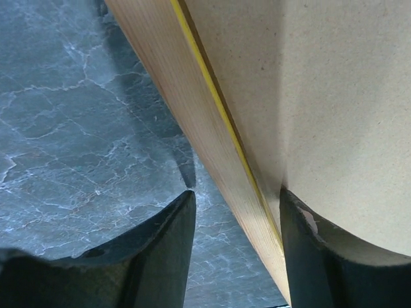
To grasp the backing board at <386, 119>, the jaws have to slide right.
